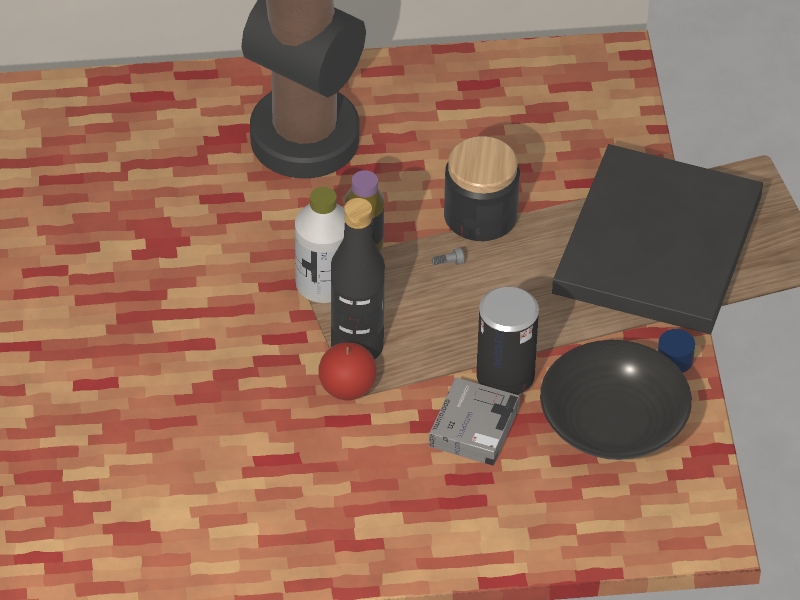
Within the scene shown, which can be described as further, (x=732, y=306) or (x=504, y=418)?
(x=732, y=306)

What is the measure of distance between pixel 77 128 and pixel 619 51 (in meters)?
0.670

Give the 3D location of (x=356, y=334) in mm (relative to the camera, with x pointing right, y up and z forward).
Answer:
(-49, -39, 4143)

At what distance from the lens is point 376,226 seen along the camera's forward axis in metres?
4.258

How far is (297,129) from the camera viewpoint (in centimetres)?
434.5

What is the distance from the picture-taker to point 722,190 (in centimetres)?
433.0

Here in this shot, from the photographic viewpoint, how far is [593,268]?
167.22 inches

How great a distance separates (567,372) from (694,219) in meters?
0.277

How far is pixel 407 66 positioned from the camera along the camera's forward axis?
4497 millimetres

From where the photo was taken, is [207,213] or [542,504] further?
[207,213]

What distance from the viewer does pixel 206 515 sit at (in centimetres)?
404.3

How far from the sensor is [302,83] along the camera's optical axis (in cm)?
426.1

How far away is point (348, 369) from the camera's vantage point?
13.469 feet

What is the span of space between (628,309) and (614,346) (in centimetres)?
8.4

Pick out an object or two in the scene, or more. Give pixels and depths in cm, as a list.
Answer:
- box (474, 421): 410.2 cm

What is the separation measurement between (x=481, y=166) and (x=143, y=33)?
529 millimetres

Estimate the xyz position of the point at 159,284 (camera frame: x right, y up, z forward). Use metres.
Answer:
(-0.278, 0.018, 4.262)

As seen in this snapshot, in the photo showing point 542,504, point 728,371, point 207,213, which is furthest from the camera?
point 728,371
